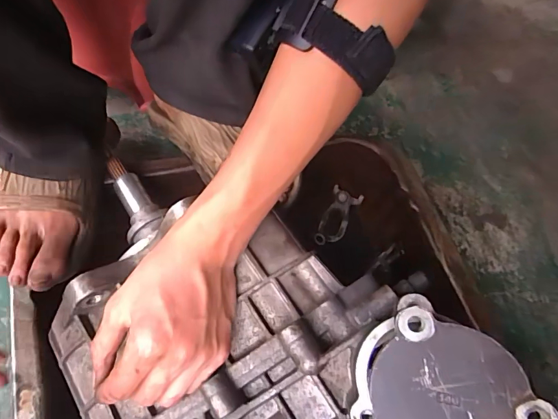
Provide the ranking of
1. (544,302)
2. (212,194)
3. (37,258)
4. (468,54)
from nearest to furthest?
(212,194) → (37,258) → (544,302) → (468,54)

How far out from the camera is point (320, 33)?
0.241 meters

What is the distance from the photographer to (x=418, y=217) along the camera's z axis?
46.2cm

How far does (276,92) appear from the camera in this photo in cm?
25.4

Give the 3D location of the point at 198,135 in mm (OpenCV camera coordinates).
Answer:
(-84, -74, 408)

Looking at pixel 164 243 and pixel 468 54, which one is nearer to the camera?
pixel 164 243

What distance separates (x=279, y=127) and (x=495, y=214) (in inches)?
17.94

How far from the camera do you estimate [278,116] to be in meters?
0.252

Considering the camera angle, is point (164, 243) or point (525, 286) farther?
point (525, 286)

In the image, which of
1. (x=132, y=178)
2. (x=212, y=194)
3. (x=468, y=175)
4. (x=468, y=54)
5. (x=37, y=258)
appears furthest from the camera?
(x=468, y=54)

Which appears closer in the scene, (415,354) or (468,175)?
(415,354)

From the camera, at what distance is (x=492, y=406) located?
0.216m

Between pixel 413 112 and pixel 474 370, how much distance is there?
511 mm

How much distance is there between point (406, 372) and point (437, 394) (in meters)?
0.017

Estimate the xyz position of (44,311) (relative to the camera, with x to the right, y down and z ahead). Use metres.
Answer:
(-0.216, 0.094, 0.344)

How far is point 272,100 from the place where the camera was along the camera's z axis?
0.255 metres

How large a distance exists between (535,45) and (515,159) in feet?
0.871

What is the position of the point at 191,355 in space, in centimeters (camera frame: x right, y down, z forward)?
(-5.3, 8.8, 23.6)

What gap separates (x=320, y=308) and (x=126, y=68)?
0.430 meters

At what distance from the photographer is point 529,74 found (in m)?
0.736

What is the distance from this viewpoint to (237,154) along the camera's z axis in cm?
26.3

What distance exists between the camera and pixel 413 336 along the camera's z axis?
22.6 cm

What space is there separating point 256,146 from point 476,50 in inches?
25.58
